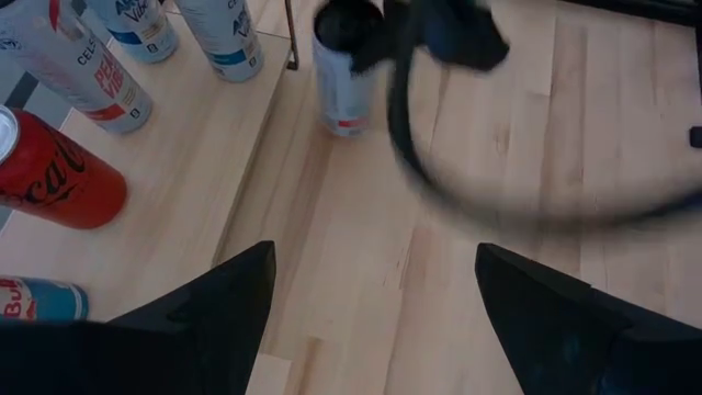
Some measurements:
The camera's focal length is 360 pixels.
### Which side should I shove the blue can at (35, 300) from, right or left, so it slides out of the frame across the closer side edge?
right

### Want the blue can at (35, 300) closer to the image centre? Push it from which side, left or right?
left

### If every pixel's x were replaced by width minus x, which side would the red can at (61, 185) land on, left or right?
right

